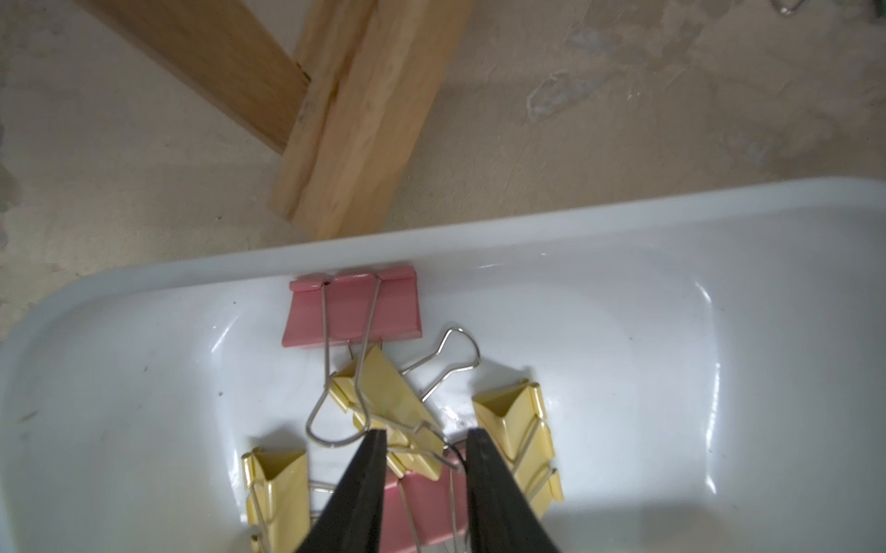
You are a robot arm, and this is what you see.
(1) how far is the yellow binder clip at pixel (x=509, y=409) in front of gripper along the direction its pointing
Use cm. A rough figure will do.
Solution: 2 cm
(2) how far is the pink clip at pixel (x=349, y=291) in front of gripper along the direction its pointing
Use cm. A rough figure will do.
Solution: 4 cm
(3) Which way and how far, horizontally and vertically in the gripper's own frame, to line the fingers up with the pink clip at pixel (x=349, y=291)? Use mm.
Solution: 31 mm to the left, 27 mm up
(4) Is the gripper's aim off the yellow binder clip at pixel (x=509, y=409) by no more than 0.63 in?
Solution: No
